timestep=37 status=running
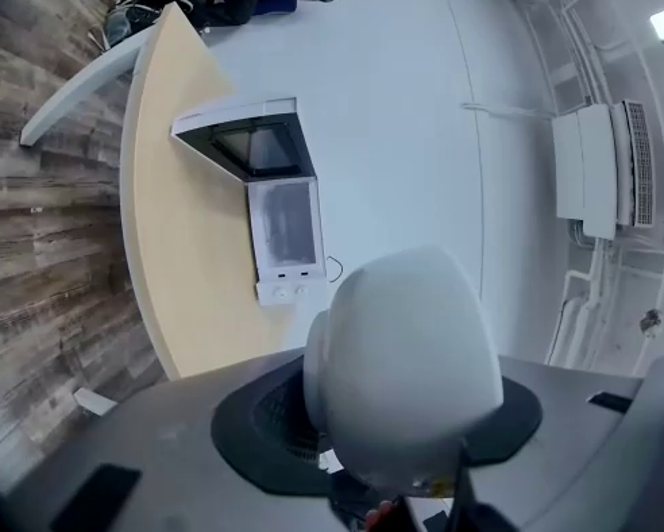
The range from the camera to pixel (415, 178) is 109 cm.
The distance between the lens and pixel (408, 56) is 86 cm.
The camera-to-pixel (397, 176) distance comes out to 109 cm.
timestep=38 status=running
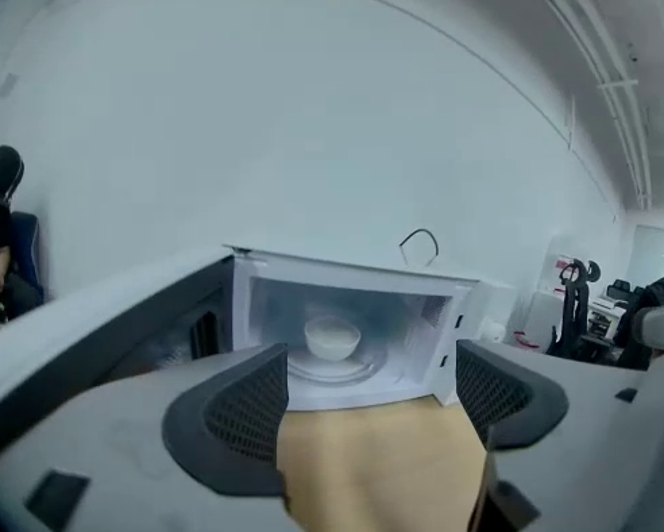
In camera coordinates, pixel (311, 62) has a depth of 54 cm.
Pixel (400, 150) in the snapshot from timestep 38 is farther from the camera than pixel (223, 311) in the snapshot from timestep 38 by 50 cm.
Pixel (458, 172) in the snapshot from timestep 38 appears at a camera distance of 72 cm.
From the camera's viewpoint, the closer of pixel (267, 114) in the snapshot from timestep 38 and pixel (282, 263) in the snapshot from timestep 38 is pixel (282, 263) in the snapshot from timestep 38.
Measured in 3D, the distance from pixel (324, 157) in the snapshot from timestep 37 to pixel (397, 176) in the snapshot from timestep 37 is 44 cm.
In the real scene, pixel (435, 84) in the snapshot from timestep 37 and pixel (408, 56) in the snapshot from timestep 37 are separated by 27 cm, point to point.
